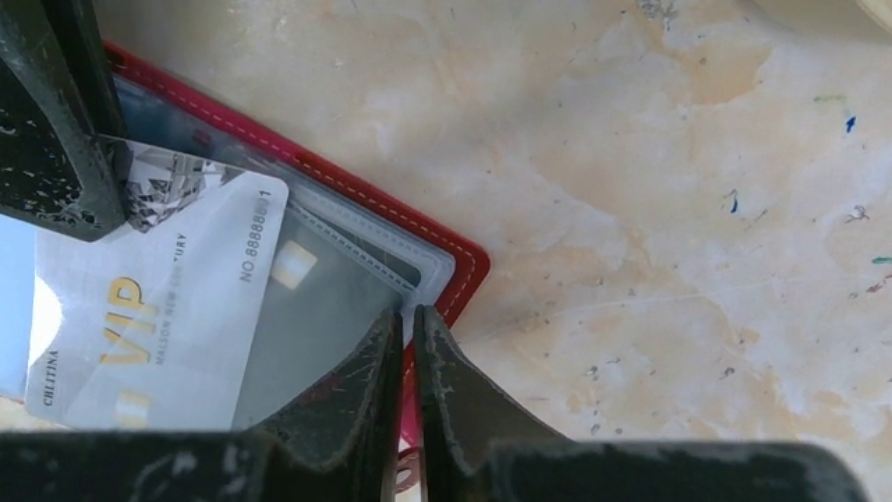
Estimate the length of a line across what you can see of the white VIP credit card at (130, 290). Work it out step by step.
True span: about 5.4 cm
Opposite edges: (35, 267), (256, 321)
Apparent span = sqrt((256 - 35)^2 + (321 - 267)^2) = 228 px
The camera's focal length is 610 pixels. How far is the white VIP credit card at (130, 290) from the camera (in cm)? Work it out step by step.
Depth = focal length * true span / apparent span = 610 * 5.4 / 228 = 14.4 cm
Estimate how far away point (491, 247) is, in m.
0.160
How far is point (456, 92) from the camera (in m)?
0.145
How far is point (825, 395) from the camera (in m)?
0.184
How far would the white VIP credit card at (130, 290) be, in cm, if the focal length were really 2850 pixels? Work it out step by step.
Depth = focal length * true span / apparent span = 2850 * 5.4 / 228 = 67.5 cm
